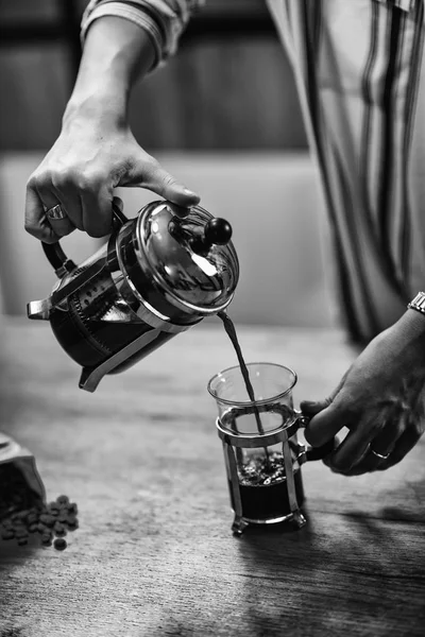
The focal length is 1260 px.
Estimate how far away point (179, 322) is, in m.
0.96
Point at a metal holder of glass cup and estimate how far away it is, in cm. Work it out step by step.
Pixel: (264, 442)
Edge pixels: (264, 405), (270, 522)
Span in pixels = √((270 − 264)² + (522 − 405)²) = 117 px
Real span ≈ 9.5 cm
Depth = focal length × real span / span in pixels = 1260 × 9.5 / 117 = 102.3 cm
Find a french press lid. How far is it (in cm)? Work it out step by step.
Pixel: (189, 256)
Edge pixels: (147, 206), (228, 303)
Span in pixels = √((228 − 147)² + (303 − 206)²) = 126 px
Real span ≈ 9.4 cm
Depth = focal length × real span / span in pixels = 1260 × 9.4 / 126 = 94.0 cm
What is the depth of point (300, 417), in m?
1.01
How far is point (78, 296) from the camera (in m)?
1.00
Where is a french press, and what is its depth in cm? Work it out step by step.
Pixel: (138, 288)
Edge pixels: (57, 339), (230, 230)
Span in pixels = √((230 − 57)² + (339 − 230)²) = 204 px
Real span ≈ 15.5 cm
Depth = focal length × real span / span in pixels = 1260 × 15.5 / 204 = 95.7 cm
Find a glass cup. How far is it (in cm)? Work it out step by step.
Pixel: (262, 444)
Edge pixels: (252, 363), (273, 522)
Span in pixels = √((273 − 252)² + (522 − 363)²) = 160 px
Real span ≈ 13.0 cm
Depth = focal length × real span / span in pixels = 1260 × 13.0 / 160 = 102.4 cm
